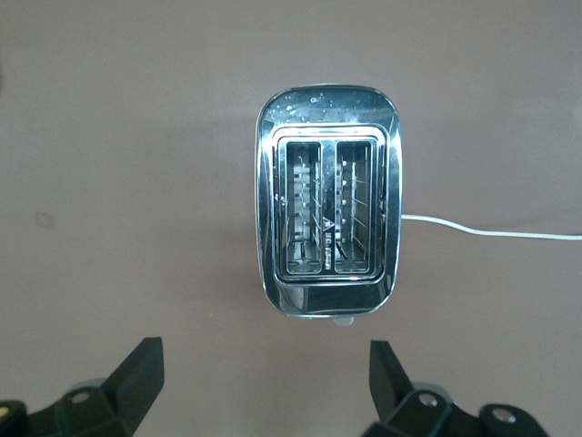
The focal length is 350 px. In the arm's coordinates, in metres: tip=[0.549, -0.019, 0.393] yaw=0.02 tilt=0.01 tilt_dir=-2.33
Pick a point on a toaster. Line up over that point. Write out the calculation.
Toaster: pixel (327, 223)
Where the gripper would land: (282, 250)
Offset right in the picture: about 0.049 m
Offset up in the picture: about 0.029 m
Picture right, in the arm's axes = (cos(yaw), sin(yaw)) = (cos(0.02), sin(0.02)) = (1.000, 0.020)
Picture up, in the arm's axes = (-sin(yaw), cos(yaw)) = (-0.020, 1.000)
Move = offset right * picture right + offset up * picture up = 0.049 * (1.000, 0.020) + 0.029 * (-0.020, 1.000) = (0.048, 0.030) m
Goal = tip + move = (0.549, -0.019) + (0.048, 0.030) = (0.597, 0.011) m
Length of the move = sqrt(0.048^2 + 0.030^2) = 0.057 m
Lined up to begin with (within 0.02 m)? 0.057 >= 0.02, so no
